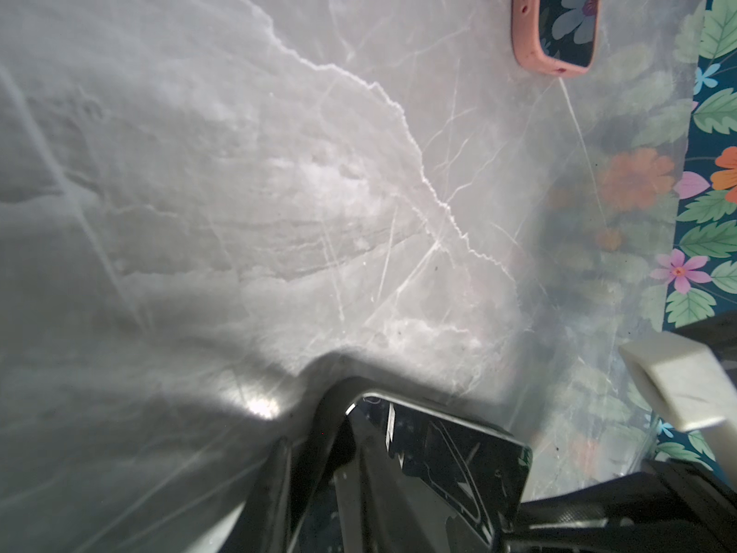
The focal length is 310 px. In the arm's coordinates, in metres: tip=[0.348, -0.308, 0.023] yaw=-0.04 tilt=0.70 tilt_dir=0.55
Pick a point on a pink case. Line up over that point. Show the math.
Pink case: pixel (527, 52)
Spot straight below the gripper: (312, 444)
Offset right in the image ≈ 0.110 m
Offset up in the image ≈ 0.144 m
Image right, in the arm's axes = (cos(yaw), sin(yaw)) = (cos(-0.04), sin(-0.04)) = (0.999, -0.040)
Image up, in the arm's axes = (-sin(yaw), cos(yaw)) = (0.040, 0.999)
Move = offset right * image right + offset up * image up = 0.110 * (0.999, -0.040) + 0.144 * (0.040, 0.999) = (0.116, 0.139) m
Target = tip + move = (0.348, -0.308) + (0.116, 0.139) = (0.464, -0.169) m
Length of the move = sqrt(0.116^2 + 0.139^2) = 0.181 m
Lined up to begin with (within 0.02 m)? 0.181 >= 0.02, so no
